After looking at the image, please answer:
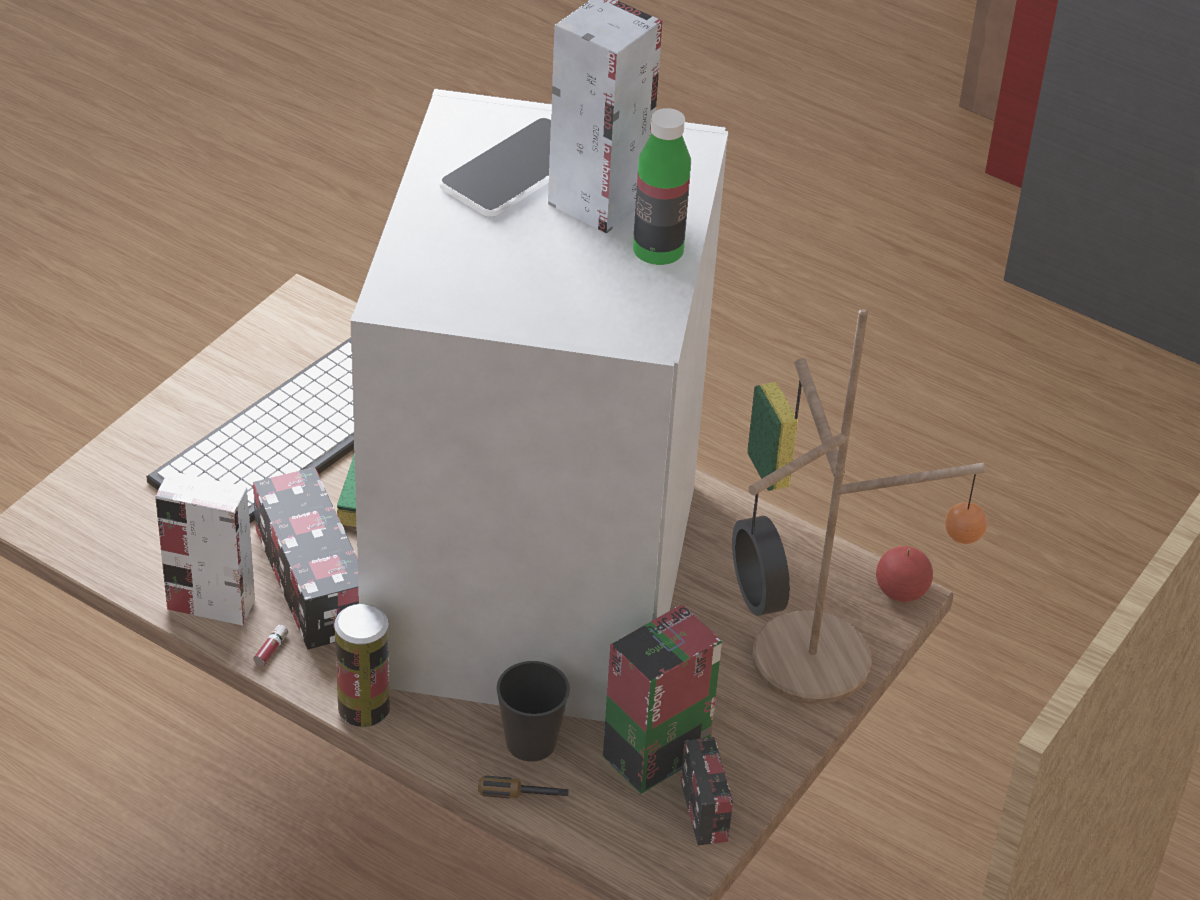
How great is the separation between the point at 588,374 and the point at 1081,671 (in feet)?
1.73

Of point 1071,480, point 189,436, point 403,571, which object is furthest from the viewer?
point 1071,480

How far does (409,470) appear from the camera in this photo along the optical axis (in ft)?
7.95

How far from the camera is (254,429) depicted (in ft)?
9.49

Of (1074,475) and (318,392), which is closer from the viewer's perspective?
(318,392)

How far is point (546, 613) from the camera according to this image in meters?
2.53

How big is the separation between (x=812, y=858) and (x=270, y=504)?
0.98 meters

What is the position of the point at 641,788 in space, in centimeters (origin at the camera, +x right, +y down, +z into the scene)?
(4.1, 33.7, 255.0)

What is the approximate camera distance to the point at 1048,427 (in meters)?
3.94

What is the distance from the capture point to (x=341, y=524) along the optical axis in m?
2.71

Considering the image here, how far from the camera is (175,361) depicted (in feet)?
13.01

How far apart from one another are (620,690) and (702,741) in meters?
0.10

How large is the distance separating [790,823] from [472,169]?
4.038 ft

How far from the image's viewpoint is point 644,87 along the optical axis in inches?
92.35

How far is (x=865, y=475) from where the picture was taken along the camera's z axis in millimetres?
3847

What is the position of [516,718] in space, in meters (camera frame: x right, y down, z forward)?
(-0.082, 0.265, 2.527)
